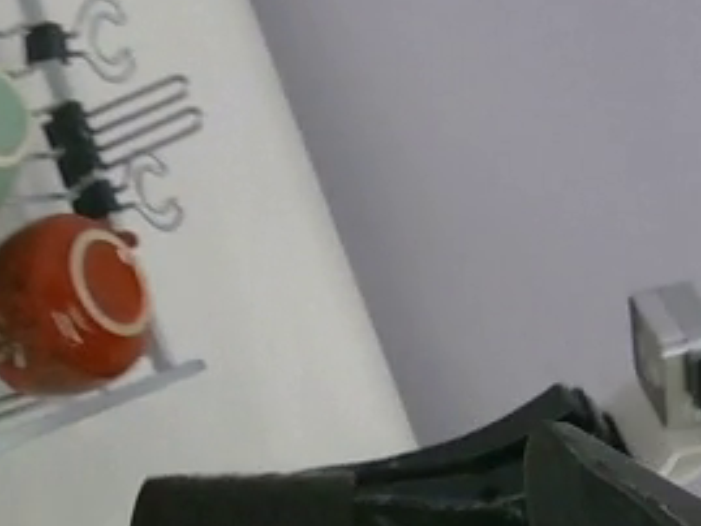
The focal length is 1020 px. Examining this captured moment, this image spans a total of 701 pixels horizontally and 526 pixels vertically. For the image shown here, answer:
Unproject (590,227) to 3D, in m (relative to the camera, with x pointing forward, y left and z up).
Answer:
(0.893, -0.199, 0.029)

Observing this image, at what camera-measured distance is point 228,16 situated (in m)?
0.876

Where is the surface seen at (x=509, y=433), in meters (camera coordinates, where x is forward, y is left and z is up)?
(0.406, -0.061, -0.067)

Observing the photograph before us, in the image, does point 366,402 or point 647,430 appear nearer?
point 647,430

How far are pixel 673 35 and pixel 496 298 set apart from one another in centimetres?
25.9

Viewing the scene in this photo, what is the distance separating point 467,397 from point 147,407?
0.421 meters

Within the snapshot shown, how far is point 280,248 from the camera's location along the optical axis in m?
0.817

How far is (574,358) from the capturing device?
0.912 meters

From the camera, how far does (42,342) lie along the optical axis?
1.386 ft

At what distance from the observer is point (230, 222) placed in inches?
30.05

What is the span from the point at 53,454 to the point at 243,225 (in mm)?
300

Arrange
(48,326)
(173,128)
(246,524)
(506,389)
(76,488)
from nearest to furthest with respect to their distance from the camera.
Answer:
(246,524), (48,326), (76,488), (173,128), (506,389)

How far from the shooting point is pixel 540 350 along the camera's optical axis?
923 mm

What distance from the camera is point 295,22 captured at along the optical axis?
975 millimetres

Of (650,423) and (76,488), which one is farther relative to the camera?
(76,488)

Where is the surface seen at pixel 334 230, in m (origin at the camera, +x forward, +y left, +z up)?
(0.926, 0.016, 0.029)

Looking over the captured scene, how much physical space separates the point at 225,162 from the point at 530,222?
0.928 feet

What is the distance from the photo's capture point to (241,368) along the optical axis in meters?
0.710

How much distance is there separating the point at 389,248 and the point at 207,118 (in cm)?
25.1

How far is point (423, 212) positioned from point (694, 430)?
58.9 cm

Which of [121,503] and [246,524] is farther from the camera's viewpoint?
[121,503]

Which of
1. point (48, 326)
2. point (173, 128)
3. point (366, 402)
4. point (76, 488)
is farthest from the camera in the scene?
point (366, 402)

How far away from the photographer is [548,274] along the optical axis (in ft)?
2.994
